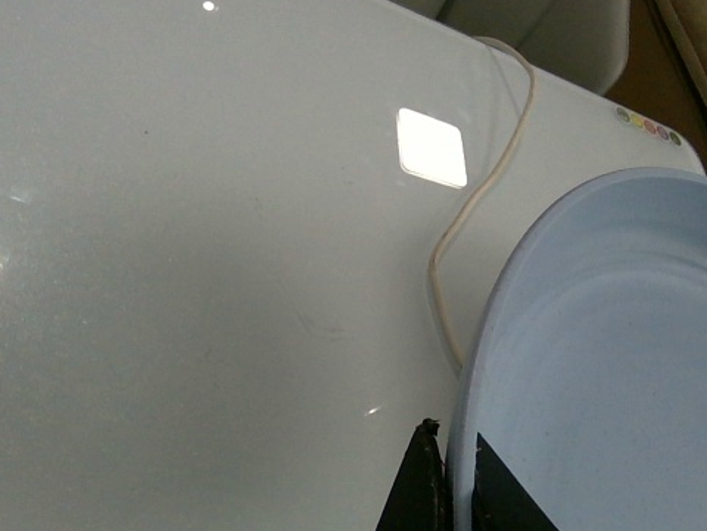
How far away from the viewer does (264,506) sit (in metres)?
0.332

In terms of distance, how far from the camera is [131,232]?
0.377m

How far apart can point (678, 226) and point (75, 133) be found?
1.204ft

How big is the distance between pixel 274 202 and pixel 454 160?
0.673ft

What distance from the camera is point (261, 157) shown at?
0.458 m

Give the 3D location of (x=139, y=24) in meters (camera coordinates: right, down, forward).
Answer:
(-0.164, -0.185, 0.467)

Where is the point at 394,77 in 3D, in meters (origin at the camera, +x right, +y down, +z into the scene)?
(0.040, -0.183, 0.584)

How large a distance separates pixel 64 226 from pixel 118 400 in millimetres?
112

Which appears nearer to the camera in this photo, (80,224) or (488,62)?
(80,224)

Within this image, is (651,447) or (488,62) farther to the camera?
(488,62)

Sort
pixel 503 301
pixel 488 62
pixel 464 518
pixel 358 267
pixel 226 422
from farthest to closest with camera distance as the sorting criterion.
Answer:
pixel 488 62
pixel 358 267
pixel 226 422
pixel 503 301
pixel 464 518

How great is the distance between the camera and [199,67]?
0.475 meters

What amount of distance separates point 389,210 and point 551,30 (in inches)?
19.71

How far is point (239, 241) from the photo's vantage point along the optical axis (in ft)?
1.349

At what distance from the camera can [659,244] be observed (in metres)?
0.161

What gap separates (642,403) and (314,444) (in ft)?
0.835

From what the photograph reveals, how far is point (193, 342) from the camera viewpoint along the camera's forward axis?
35.9 centimetres

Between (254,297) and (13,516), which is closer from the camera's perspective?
(13,516)

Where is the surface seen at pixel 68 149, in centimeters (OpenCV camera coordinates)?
(-18.2, -7.4, 38.7)

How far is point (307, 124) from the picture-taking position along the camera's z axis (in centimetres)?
49.8

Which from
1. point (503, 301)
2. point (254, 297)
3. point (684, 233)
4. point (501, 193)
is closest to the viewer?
point (503, 301)

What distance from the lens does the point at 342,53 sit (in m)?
0.566

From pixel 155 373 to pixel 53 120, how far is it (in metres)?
0.184
